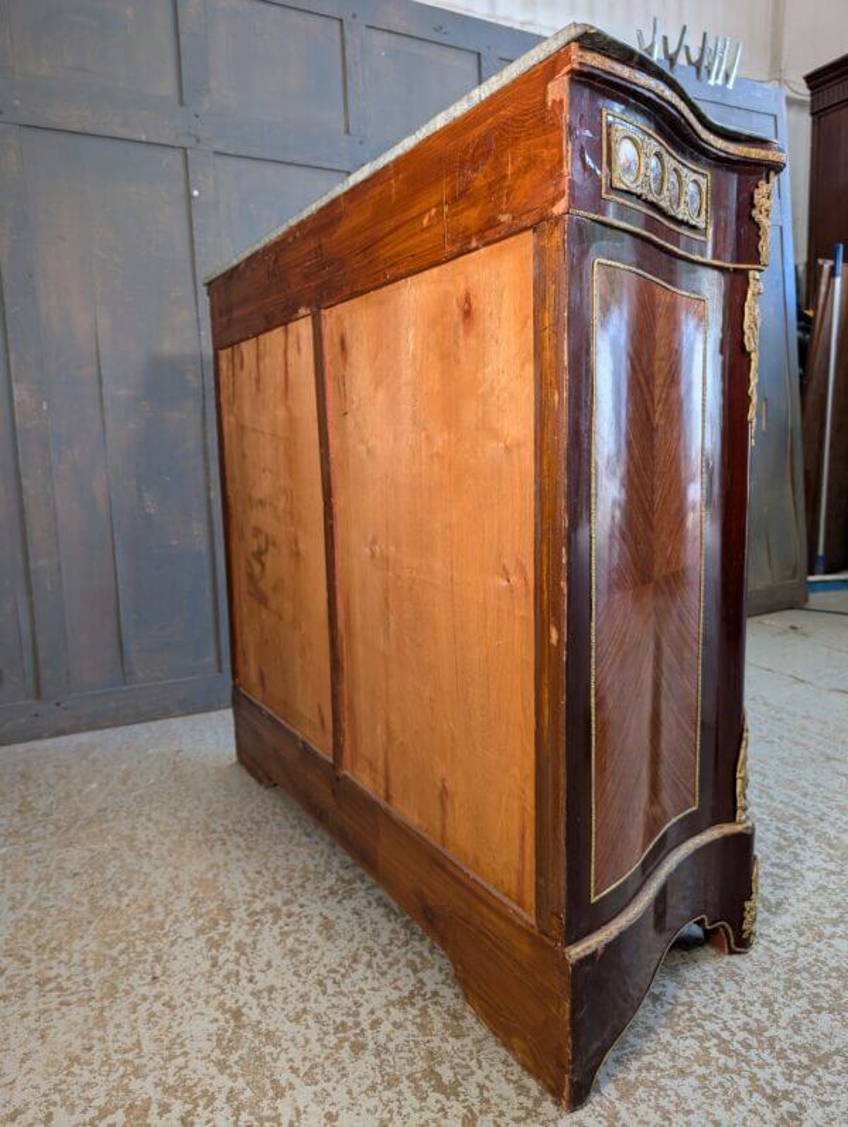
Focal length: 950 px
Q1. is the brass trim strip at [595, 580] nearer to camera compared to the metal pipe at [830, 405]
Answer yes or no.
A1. yes

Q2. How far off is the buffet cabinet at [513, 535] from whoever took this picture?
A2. 0.955 m

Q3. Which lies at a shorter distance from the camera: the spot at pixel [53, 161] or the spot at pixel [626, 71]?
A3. the spot at pixel [626, 71]

